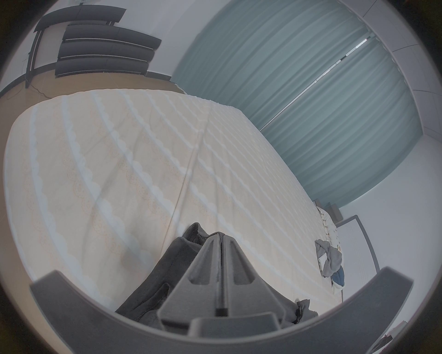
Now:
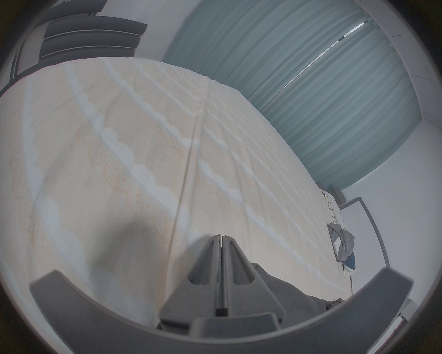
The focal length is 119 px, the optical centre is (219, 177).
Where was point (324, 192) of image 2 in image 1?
[320, 209]
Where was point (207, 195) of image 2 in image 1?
[192, 205]
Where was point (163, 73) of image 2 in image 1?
[171, 106]
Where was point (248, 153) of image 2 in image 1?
[231, 176]
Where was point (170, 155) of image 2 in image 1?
[172, 180]
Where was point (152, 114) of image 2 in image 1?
[162, 149]
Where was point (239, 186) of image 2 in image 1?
[216, 201]
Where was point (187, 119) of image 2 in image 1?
[186, 152]
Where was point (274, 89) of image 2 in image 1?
[276, 109]
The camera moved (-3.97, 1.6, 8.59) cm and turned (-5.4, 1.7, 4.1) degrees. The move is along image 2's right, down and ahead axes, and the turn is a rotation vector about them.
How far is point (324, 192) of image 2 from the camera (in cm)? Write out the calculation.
In image 1: (320, 209)
Lens distortion: too large to triangulate
Depth ≈ 115.9 cm
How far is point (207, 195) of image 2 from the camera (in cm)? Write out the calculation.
In image 1: (192, 205)
Lens distortion: small
Without the rotation = (192, 205) rotated by (5.4, -1.7, -4.1) degrees = (190, 195)
Disparity in x = 190 - 207 = -17 px
Pixels from centre = 190 - 219 = -29 px
Depth = (focal length · move right - pixels from centre · move ahead) / disparity = (119 · (-3.97) - (-29) · 8.59) / (-17) = (-472.43 - (-249.11)) / (-17) = -223.32 / (-17) = 13.1 cm
